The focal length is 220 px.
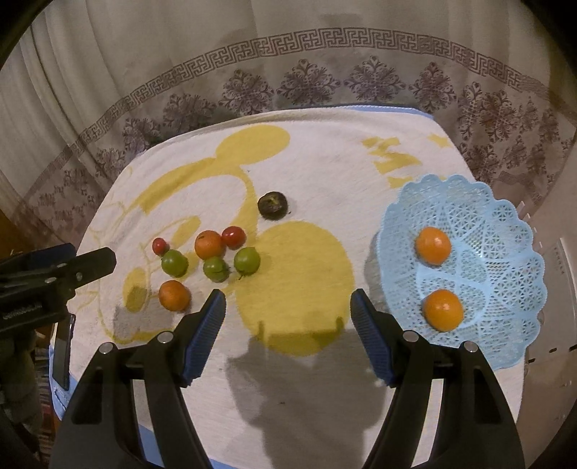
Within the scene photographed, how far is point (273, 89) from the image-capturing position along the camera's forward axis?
1.434 feet

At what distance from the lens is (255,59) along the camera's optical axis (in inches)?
14.50

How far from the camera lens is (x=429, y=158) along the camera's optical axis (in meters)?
0.276

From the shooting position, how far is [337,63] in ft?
1.204

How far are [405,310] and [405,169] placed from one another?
20.6cm

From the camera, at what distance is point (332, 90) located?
1.406 ft

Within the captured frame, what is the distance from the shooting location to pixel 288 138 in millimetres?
381

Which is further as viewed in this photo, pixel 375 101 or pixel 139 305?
pixel 375 101

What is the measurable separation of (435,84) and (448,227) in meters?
0.414

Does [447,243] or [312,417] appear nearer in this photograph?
[312,417]

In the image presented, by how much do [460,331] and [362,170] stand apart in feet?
0.793

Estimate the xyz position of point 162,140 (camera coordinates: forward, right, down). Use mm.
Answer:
(559, -382, -295)

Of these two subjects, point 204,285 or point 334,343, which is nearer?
point 334,343

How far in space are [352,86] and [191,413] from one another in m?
0.652

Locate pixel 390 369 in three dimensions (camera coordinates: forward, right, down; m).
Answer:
(0.062, 0.037, 0.048)

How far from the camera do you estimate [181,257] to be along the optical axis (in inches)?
10.41

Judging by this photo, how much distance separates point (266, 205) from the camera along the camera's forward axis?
277 mm

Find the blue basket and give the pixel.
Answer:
[505,224]

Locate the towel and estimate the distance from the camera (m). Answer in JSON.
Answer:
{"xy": [324, 162], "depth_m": 0.321}
